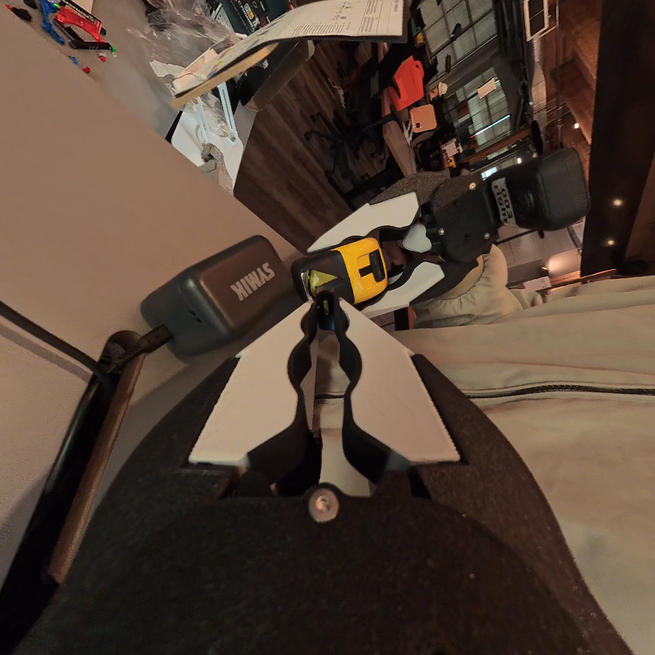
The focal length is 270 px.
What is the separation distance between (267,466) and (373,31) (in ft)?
2.126

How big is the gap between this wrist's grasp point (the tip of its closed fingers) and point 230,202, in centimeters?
16.7

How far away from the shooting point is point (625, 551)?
178mm

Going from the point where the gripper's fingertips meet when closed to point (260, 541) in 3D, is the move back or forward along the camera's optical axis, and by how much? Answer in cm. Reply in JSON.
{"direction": "back", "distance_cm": 10.6}

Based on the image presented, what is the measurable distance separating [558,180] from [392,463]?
0.192m

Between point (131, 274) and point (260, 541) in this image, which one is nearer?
point (260, 541)

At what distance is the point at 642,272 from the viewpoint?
15.920 ft

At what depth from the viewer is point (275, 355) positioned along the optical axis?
0.094m

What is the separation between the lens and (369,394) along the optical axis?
0.080m

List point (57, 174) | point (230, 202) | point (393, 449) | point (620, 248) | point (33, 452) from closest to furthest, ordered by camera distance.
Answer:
point (393, 449)
point (33, 452)
point (57, 174)
point (230, 202)
point (620, 248)

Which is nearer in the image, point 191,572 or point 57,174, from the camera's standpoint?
point 191,572

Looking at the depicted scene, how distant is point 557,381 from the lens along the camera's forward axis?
25.8 centimetres

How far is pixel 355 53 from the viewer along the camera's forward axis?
12.515 feet

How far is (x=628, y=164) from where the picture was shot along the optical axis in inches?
138.18

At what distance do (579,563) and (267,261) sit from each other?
0.978 feet

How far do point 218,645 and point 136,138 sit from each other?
265mm

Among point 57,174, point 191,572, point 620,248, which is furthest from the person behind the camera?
point 620,248

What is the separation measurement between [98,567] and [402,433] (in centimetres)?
6.4

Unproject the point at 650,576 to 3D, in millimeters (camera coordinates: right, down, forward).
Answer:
(198, 152, 169)

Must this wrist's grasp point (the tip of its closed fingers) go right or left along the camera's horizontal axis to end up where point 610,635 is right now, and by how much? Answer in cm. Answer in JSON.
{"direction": "right", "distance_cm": 4.2}

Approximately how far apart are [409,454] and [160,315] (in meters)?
0.159

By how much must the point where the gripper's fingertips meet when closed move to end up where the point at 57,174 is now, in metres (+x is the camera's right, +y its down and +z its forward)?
(-0.150, -0.071, 0.001)

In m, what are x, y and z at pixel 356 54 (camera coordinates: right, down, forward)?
(0.401, -3.803, 3.822)

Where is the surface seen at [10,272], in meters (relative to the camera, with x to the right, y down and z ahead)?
(-0.150, -0.026, 0.130)

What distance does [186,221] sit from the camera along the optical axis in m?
0.211

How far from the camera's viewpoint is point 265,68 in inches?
31.48

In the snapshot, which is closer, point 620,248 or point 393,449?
point 393,449
